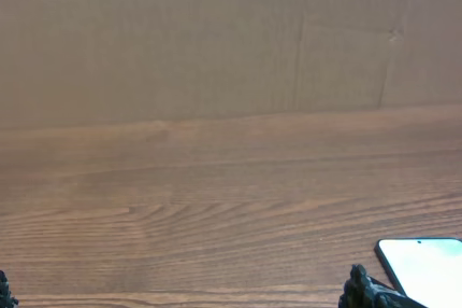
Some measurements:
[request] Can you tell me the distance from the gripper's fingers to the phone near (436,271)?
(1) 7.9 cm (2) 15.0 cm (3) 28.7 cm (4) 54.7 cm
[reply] 3
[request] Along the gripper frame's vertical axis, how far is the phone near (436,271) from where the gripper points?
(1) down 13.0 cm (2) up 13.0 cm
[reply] 1
